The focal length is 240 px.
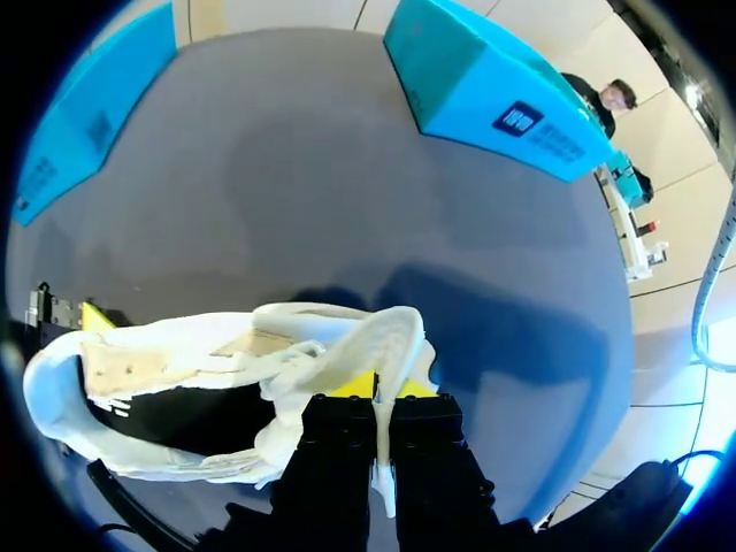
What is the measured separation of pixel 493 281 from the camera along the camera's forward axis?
227 millimetres

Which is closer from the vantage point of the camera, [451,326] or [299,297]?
[299,297]

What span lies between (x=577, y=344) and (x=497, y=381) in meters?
0.191

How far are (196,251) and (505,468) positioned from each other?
0.376m

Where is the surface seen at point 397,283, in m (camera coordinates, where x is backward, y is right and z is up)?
(-0.193, 0.011, 0.000)

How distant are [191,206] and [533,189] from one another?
420mm

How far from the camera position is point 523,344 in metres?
0.228

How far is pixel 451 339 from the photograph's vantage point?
0.199 metres

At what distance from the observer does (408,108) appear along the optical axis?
245 millimetres

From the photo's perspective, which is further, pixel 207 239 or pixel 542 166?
pixel 542 166

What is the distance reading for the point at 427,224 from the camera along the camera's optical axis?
0.702 feet

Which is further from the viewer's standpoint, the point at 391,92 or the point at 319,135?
the point at 391,92

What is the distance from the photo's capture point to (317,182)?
0.188 metres

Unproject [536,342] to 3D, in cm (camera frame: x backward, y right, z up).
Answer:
(-23.6, 17.7, -6.9)

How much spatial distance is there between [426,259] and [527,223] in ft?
0.565

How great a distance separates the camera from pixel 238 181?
0.165m

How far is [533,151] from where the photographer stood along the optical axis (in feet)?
0.888
